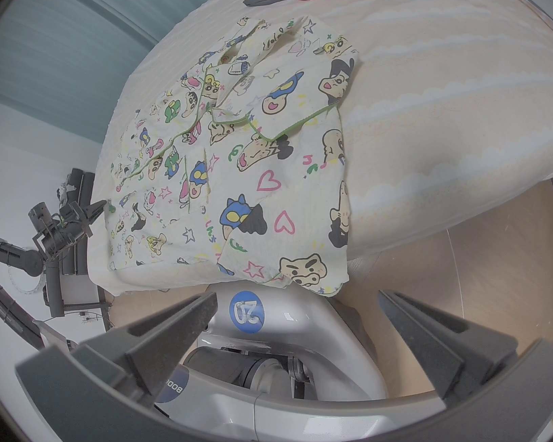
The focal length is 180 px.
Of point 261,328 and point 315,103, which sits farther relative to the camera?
point 261,328

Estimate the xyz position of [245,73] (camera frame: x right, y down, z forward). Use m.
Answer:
(-0.051, -0.216, 0.207)

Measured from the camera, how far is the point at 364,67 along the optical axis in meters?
0.132

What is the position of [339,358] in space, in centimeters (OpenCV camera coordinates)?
(11.7, 27.1, 28.0)

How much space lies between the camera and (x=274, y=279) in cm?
19.5

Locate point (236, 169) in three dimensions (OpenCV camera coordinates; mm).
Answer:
(-43, -55, 181)

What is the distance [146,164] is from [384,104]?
16.22 inches

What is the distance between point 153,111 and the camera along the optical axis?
32.5 centimetres

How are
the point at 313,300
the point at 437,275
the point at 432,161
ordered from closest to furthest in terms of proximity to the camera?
the point at 432,161
the point at 313,300
the point at 437,275

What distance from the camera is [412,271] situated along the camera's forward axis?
1.380ft

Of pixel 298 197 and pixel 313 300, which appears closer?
pixel 298 197

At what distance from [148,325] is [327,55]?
282mm

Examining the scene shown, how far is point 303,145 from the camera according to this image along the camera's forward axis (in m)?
0.150

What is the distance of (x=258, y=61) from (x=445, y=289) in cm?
71.6

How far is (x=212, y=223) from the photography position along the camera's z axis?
194 mm

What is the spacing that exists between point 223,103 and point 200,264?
9.09 inches

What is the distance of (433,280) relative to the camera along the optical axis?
1.269 feet

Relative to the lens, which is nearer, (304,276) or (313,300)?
(304,276)

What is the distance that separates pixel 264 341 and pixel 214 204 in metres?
0.317

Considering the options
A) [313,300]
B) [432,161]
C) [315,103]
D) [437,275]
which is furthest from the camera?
[437,275]

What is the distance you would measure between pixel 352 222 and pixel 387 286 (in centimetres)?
45.3

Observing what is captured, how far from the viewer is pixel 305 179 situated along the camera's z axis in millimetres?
150

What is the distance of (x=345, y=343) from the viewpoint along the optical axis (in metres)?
0.290
